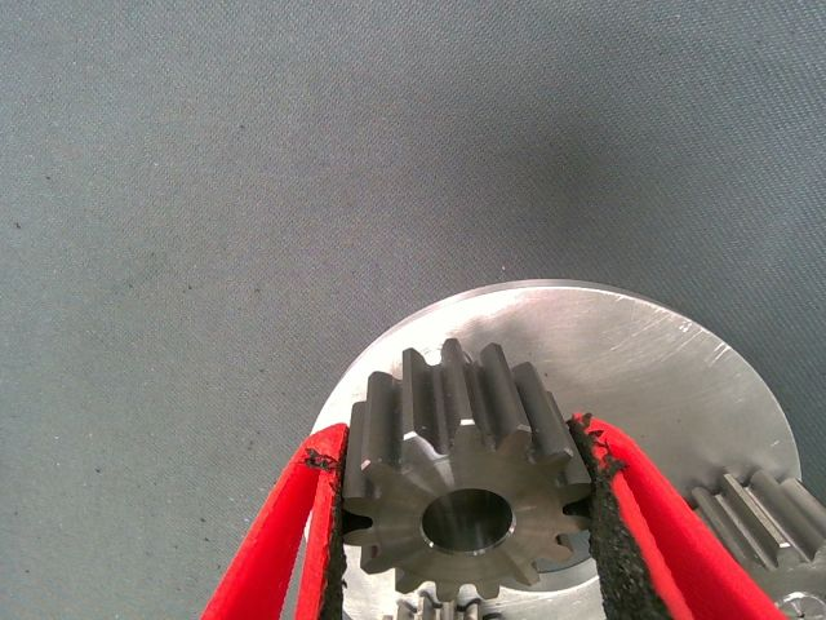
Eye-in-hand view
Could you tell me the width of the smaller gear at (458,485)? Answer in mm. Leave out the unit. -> 39
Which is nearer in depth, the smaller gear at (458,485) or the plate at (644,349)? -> smaller gear
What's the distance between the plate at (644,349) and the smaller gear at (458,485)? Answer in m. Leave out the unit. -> 0.071
